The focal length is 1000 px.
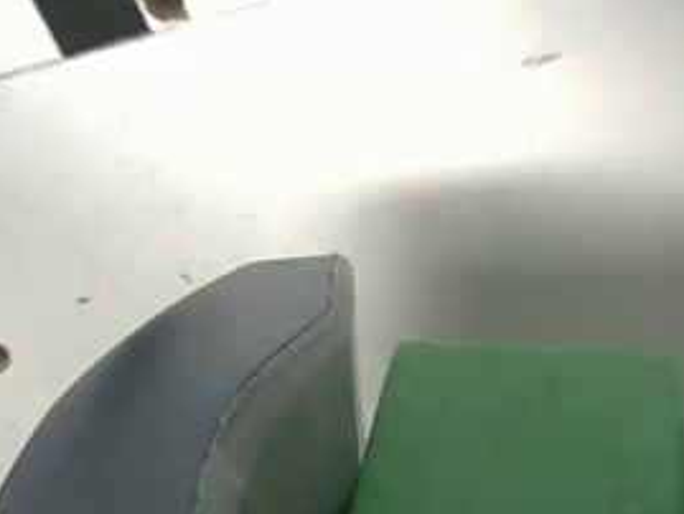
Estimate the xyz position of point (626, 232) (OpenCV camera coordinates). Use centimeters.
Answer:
(5.3, -0.4, 18.4)

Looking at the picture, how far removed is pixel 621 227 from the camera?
184mm

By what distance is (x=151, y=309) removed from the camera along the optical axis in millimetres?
221

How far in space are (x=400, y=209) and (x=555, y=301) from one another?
0.117 feet

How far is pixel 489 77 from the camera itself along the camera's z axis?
17.7cm

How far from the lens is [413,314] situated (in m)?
0.20

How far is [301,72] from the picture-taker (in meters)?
0.18

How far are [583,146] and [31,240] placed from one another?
12.0 cm

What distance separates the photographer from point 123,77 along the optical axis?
19.4cm

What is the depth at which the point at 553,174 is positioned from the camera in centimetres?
18.3

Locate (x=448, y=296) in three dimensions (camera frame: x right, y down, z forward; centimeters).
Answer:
(2.2, 0.8, 20.1)

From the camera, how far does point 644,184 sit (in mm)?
179

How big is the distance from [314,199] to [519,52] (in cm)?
4.9

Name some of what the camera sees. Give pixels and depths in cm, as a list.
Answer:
- green cube (532, 466): 11.0 cm
- white table (179, 217): 20.7 cm

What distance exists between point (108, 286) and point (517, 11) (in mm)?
107
